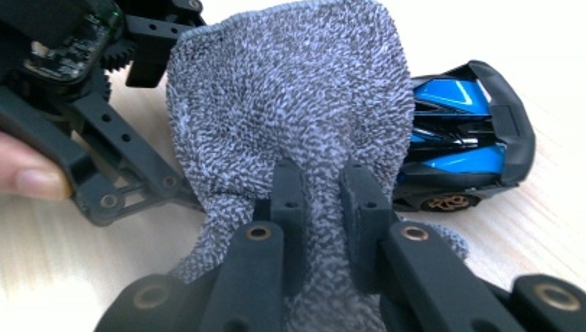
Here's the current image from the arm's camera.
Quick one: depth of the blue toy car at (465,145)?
Around 13.7 cm.

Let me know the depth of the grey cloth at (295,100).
Around 10.4 cm.

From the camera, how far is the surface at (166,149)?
Around 18.8 cm.

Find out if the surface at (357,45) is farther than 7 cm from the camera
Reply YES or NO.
YES.

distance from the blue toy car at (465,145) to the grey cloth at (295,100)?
Around 8.3 cm.

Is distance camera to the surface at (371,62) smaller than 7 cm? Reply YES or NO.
NO.

